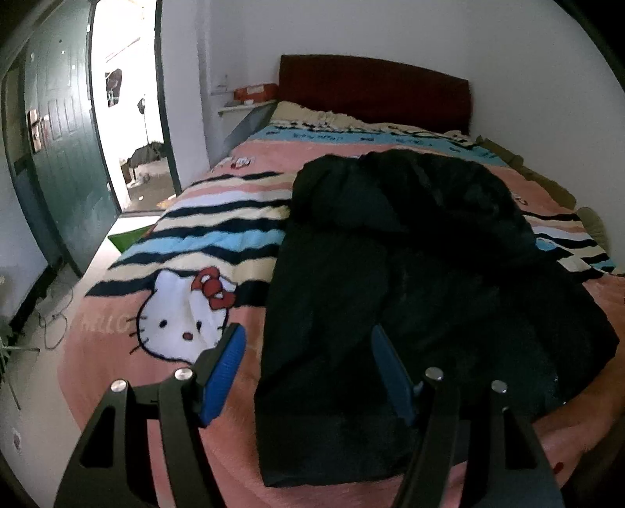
In this image, the depth of the black jacket near (409, 274) is roughly 23.9 centimetres.
Of the point at (500, 347) and the point at (437, 145), the one in front from the camera's view is the point at (500, 347).
The range from the camera to the point at (236, 355) is 10.1 centimetres.
The estimated depth of the point at (269, 294) from the camera is 23.6 centimetres.
Seen from the camera, the point at (181, 276) lies at a depth of 28.4 centimetres.
